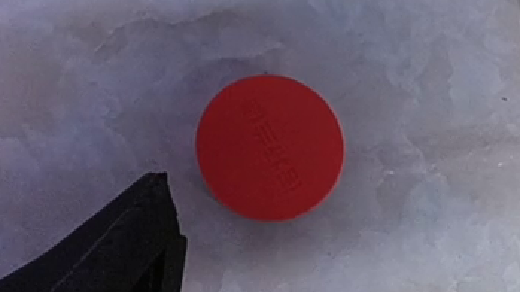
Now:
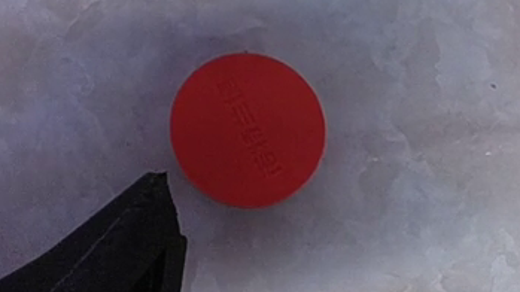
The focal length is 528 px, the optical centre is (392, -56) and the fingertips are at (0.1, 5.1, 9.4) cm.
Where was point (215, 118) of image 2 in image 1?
[239, 138]
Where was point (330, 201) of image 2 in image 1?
[349, 214]
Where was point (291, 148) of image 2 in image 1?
[311, 164]
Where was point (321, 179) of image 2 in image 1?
[340, 193]
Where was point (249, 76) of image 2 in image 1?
[270, 97]
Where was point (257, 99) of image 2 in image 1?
[278, 118]
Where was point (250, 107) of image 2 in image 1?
[271, 127]
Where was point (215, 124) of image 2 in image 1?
[239, 144]
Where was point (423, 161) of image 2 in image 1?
[438, 173]
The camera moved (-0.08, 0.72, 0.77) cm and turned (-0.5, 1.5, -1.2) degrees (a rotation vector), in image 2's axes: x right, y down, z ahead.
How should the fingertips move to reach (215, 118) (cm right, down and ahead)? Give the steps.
Same point in image 1: (239, 138)
Lens distortion: too large to triangulate
Depth by eye ~ 15.5 cm
Right of the camera ~ -5.6 cm
Down from the camera ~ 5.5 cm
Offset = (right, down, depth) - fingertips = (-5.6, 5.5, 15.5) - (0.1, 5.1, 9.4) = (-5.7, 0.4, 6.1) cm
If I closed now, would that point be between the fingertips? no
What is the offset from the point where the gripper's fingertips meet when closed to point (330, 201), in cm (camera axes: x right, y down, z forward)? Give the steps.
Same point in image 1: (349, 214)
Lens distortion: too large to triangulate
Depth by eye ~ 17.0 cm
Right of the camera ~ -2.2 cm
Down from the camera ~ 9.1 cm
Offset = (right, down, depth) - fingertips = (-2.2, 9.1, 17.0) - (0.1, 5.1, 9.4) = (-2.3, 4.0, 7.6) cm
If I closed now, would that point be between the fingertips? no
